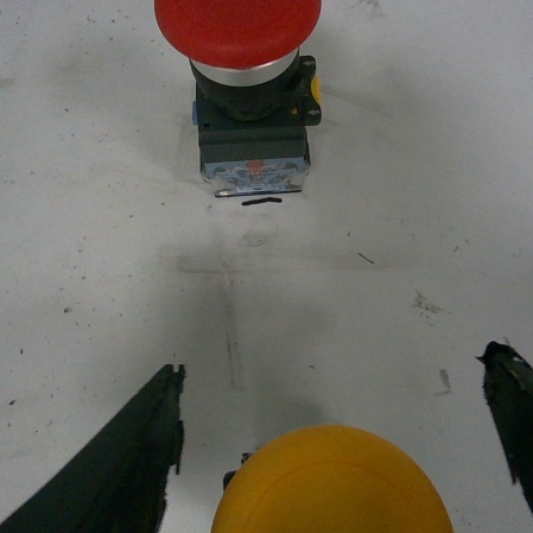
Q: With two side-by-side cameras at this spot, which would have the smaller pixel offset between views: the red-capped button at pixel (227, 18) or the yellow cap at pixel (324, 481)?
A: the red-capped button
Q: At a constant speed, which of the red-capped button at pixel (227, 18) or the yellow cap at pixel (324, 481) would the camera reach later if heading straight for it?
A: the red-capped button
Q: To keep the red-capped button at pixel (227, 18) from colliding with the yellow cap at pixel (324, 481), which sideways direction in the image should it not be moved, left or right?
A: right
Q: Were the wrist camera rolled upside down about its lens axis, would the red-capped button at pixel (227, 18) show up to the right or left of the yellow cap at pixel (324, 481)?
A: right
